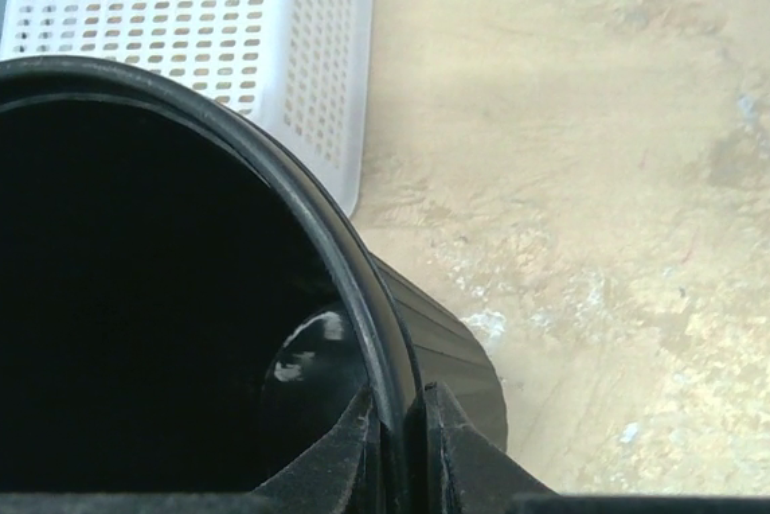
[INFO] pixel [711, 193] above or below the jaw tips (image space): above
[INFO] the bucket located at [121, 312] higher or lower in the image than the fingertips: higher
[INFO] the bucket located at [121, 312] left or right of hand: left
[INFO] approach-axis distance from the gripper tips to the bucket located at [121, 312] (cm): 7.8
